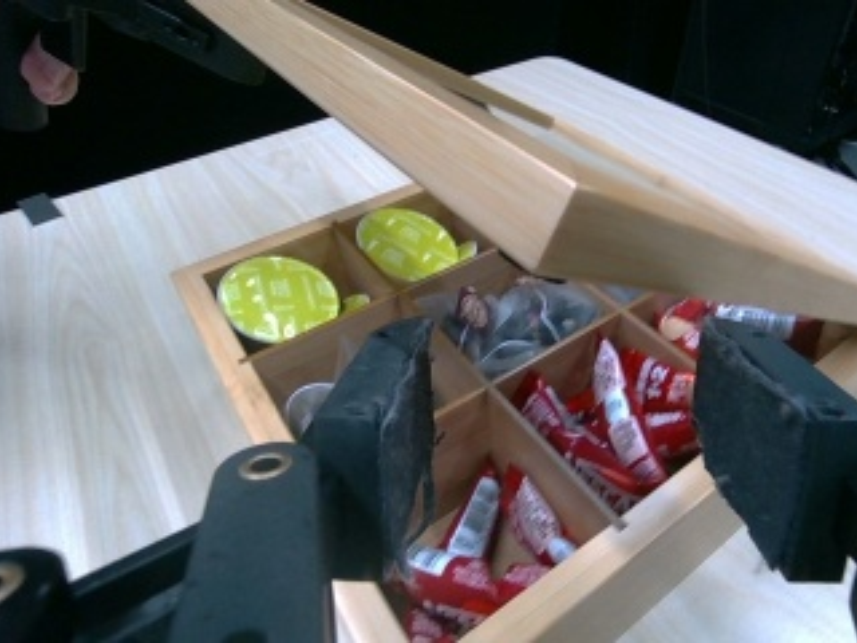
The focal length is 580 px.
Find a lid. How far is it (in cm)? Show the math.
Position in the image: (279, 301)
Opposite edges: (229, 316), (321, 274)
Apparent size = √((321 - 229)² + (316 - 274)²) = 101 px
Real size ≈ 4.9 cm
Depth = focal length × real size / apparent size = 580 × 4.9 / 101 = 28.1 cm
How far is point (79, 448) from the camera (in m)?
0.29
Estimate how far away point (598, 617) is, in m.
0.18
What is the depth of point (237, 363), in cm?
23.0
